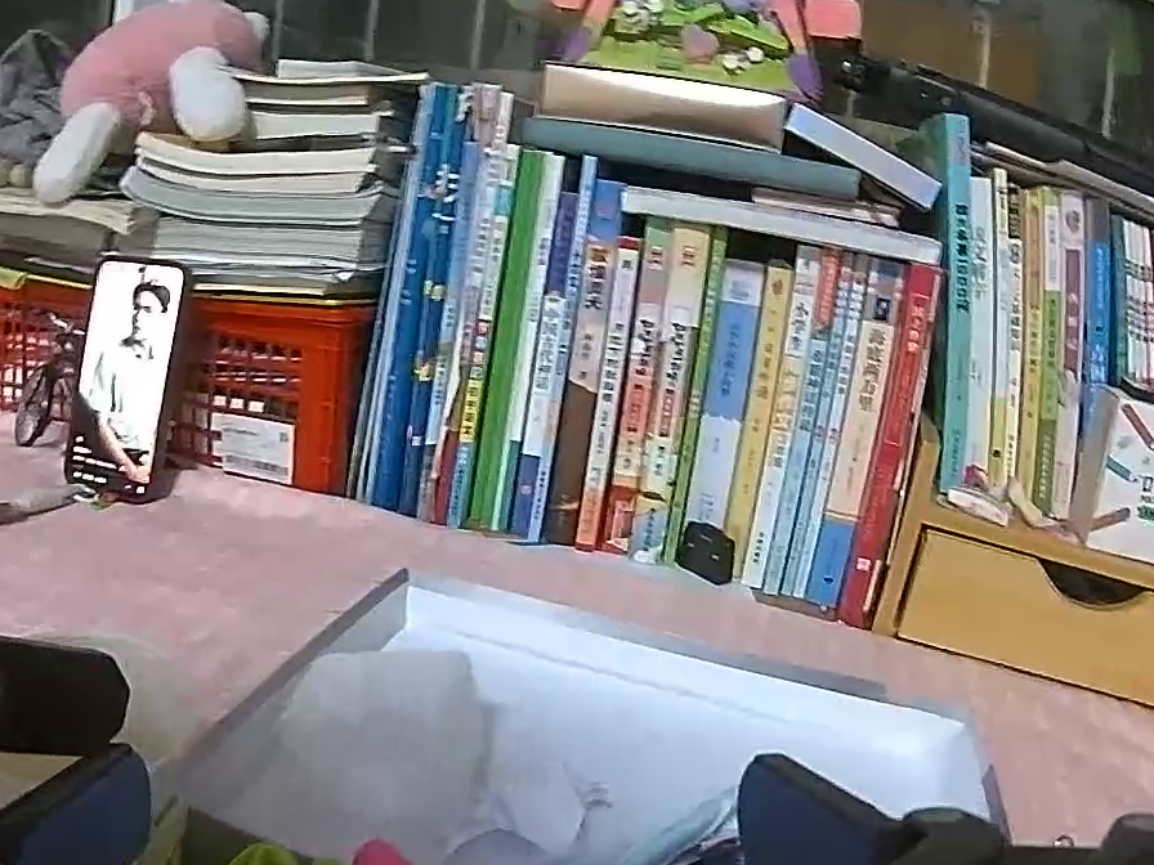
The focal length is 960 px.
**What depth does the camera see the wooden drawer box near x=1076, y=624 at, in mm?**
490 mm or so.

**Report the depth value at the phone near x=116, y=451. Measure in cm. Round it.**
Roughly 62 cm from the viewpoint.

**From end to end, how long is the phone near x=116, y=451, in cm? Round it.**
close to 16 cm

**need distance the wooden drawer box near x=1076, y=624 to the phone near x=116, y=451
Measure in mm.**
628 mm

